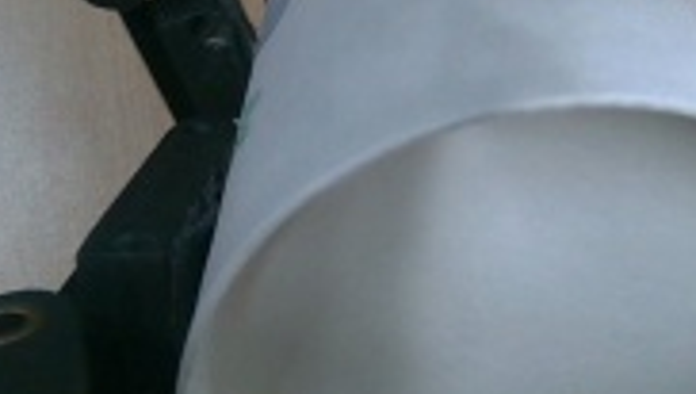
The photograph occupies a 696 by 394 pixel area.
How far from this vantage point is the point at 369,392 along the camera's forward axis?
71 mm

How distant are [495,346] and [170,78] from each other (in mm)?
62

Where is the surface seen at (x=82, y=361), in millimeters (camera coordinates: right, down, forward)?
(-20, 12, 66)

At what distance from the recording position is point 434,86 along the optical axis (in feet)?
0.180

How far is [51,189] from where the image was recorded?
188mm

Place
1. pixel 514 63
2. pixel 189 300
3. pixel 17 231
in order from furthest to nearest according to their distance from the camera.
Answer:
pixel 17 231 → pixel 189 300 → pixel 514 63

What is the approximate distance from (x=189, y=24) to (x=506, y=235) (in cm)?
5.7

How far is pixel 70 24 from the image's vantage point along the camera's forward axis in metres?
0.194

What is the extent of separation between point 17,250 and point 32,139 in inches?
0.97

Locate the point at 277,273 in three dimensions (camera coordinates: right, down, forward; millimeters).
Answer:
(-5, 6, 66)

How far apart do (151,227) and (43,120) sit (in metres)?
0.129

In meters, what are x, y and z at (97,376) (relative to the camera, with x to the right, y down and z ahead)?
(-0.021, 0.015, 0.074)

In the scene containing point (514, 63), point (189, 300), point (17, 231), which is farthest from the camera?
point (17, 231)

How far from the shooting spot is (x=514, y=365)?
0.069 metres

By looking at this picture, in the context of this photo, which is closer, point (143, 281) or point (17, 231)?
point (143, 281)

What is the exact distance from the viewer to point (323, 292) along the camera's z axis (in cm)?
6.7

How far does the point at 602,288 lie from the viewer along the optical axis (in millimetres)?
66

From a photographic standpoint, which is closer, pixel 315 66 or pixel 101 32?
pixel 315 66

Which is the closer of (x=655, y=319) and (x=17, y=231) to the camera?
(x=655, y=319)

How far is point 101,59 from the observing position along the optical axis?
193mm

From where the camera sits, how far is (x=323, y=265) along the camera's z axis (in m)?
0.066
